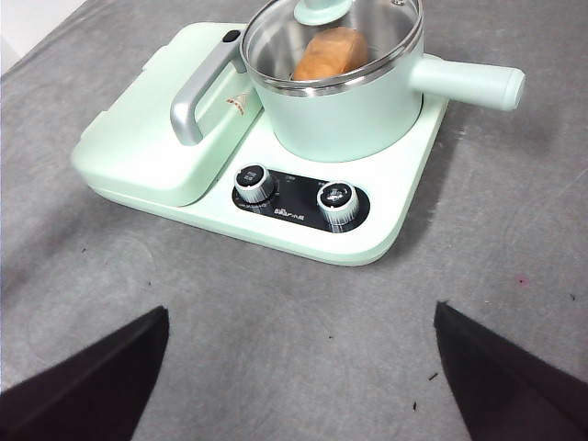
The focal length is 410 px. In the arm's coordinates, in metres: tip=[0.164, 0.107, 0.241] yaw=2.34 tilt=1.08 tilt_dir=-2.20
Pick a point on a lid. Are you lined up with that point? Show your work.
Lid: at (331, 31)
Where the gripper would land if lowered vertically: below the picture
Gap right in the picture: about 0.002 m
Gap up in the picture: about 0.298 m
Picture right, in the arm's axes = (cos(yaw), sin(yaw)) = (cos(2.34), sin(2.34)) = (-0.696, 0.718)
Picture up, in the arm's axes = (-sin(yaw), cos(yaw)) = (-0.718, -0.696)
Move = gap right * picture right + gap up * picture up = 0.002 * (-0.696, 0.718) + 0.298 * (-0.718, -0.696) = (-0.215, -0.206) m
Goal = tip + move = (0.164, 0.107) + (-0.215, -0.206) = (-0.051, -0.099) m
Distance to move = sqrt((-0.215)^2 + (-0.206)^2) = 0.298 m
Lined up (within 0.02 m)? 0.298 >= 0.02, so no
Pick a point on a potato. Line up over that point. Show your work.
Potato: at (331, 54)
Where the gripper would land if lowered vertically: below the picture
Gap right in the picture: about 0.001 m
Gap up in the picture: about 0.268 m
Picture right, in the arm's axes = (cos(yaw), sin(yaw)) = (cos(2.34), sin(2.34)) = (-0.696, 0.718)
Picture up, in the arm's axes = (-sin(yaw), cos(yaw)) = (-0.718, -0.696)
Move = gap right * picture right + gap up * picture up = 0.001 * (-0.696, 0.718) + 0.268 * (-0.718, -0.696) = (-0.193, -0.186) m
Goal = tip + move = (0.164, 0.107) + (-0.193, -0.186) = (-0.029, -0.079) m
Distance to move = sqrt((-0.193)^2 + (-0.186)^2) = 0.268 m
Already lined up (within 0.02 m)? 0.268 >= 0.02, so no
